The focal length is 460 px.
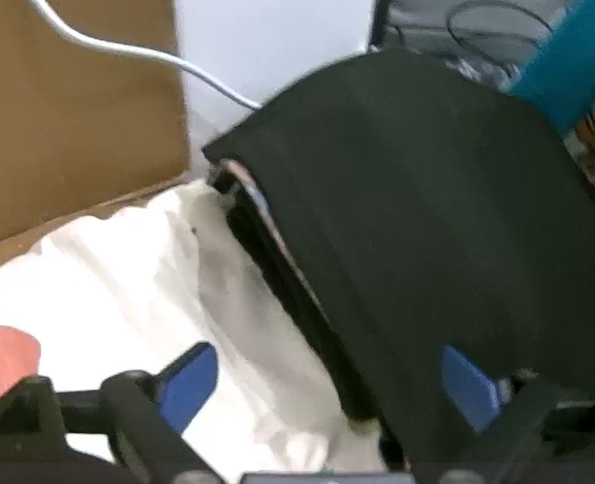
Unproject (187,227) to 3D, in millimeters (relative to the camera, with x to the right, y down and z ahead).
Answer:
(-88, -12, 355)

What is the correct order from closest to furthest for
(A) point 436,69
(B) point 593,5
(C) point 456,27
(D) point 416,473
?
(D) point 416,473 → (B) point 593,5 → (A) point 436,69 → (C) point 456,27

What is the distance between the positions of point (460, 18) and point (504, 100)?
0.313 meters

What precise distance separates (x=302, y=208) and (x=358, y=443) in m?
0.141

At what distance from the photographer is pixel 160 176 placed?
0.399 metres

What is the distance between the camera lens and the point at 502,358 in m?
0.227

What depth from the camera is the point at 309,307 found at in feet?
0.816

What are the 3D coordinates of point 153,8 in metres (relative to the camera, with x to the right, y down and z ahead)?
(-0.108, -0.169, 0.286)

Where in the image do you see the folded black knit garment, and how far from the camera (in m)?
(431,214), 0.245 m

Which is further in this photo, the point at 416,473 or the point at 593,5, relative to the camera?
the point at 593,5

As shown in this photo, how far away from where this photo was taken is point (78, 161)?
353mm

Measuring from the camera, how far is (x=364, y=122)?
28.3 centimetres

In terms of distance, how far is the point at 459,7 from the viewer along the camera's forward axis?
1.841ft

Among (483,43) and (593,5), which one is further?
(483,43)

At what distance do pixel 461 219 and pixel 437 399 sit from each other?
0.101 meters

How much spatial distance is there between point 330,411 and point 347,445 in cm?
2.3

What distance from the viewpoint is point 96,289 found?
1.026ft

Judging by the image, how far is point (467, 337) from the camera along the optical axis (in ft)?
0.754

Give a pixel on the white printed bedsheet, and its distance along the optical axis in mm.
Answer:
(100,275), 319 mm

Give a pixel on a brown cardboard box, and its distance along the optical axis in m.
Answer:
(2, 97), 0.284 m

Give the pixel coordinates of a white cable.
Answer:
[46,12]
